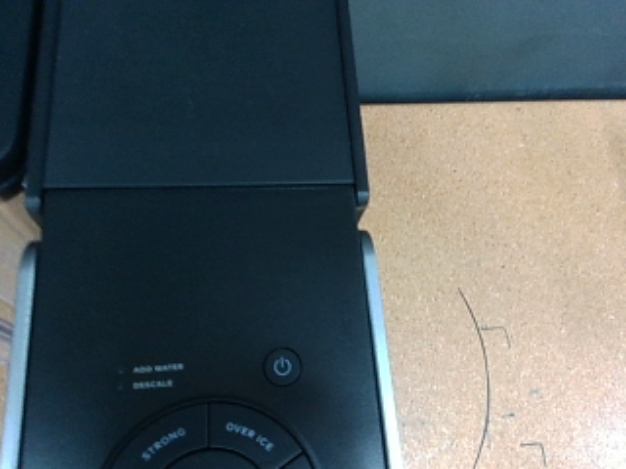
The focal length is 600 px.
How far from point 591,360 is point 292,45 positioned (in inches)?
16.88

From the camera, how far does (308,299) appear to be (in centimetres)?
20.3

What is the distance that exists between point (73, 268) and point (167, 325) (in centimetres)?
3.6

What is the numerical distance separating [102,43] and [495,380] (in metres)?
0.419

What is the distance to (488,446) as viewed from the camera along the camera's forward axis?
496mm

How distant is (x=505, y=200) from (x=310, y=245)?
1.349 feet

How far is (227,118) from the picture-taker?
225mm

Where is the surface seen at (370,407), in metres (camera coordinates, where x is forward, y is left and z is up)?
(0.193, -0.015, -0.056)

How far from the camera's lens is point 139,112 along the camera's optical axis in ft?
0.724

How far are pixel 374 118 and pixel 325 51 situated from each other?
355mm

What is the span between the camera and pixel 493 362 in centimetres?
52.1

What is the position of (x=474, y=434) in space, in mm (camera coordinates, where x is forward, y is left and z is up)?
(498, -125, -166)

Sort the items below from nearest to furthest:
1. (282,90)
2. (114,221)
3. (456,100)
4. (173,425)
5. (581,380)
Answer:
(173,425) → (114,221) → (282,90) → (581,380) → (456,100)

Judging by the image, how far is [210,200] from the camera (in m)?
0.212

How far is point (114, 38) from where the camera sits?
0.756 ft

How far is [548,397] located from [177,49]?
1.423ft

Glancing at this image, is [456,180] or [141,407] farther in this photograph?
[456,180]

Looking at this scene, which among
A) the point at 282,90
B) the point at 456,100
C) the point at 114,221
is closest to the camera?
the point at 114,221

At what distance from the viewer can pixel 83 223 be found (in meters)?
0.203

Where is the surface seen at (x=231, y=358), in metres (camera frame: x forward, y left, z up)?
(0.193, 0.029, -0.040)

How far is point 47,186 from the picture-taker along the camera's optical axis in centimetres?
20.6

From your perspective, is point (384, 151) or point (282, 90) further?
point (384, 151)

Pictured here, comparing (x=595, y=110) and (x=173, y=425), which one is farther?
(x=595, y=110)
